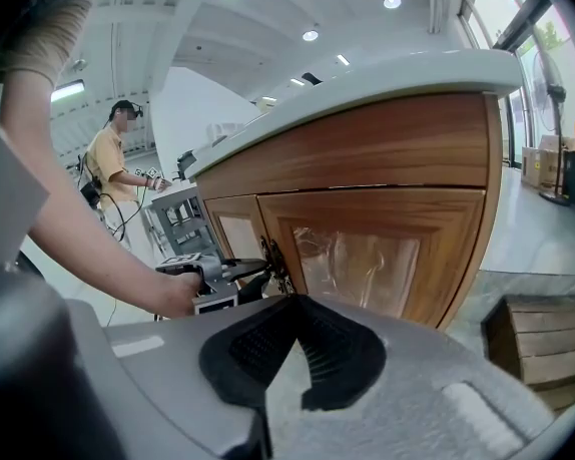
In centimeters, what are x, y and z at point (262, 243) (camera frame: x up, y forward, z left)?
(-2.5, 29.1, 4.7)

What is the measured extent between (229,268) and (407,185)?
0.259m

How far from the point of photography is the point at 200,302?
139 millimetres

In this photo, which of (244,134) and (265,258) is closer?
(244,134)

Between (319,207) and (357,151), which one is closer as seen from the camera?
(357,151)

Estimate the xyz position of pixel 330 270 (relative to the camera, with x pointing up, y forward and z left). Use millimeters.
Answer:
(-60, 217, -63)

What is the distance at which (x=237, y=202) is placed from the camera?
289mm

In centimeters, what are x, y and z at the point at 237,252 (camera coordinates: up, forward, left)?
(-6.3, 41.9, 14.0)

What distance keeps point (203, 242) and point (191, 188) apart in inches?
23.91

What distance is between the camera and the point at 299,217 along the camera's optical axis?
0.205 metres

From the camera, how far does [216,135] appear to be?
118.11 inches

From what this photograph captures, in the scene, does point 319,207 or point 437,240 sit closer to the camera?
point 437,240

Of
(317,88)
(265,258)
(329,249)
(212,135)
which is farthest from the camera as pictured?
(212,135)

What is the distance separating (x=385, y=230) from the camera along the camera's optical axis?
136mm

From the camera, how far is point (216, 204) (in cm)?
36.5

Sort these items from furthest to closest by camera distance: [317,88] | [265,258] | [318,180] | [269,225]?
[265,258] > [269,225] > [318,180] > [317,88]

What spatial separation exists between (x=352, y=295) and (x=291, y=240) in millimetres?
128

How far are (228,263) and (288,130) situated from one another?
22.3cm

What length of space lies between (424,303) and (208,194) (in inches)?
18.81

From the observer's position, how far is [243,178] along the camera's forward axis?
24.3 cm

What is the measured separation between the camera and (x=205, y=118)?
277.5 centimetres

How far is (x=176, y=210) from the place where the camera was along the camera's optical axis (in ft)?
4.187

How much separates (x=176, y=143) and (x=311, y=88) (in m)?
2.985
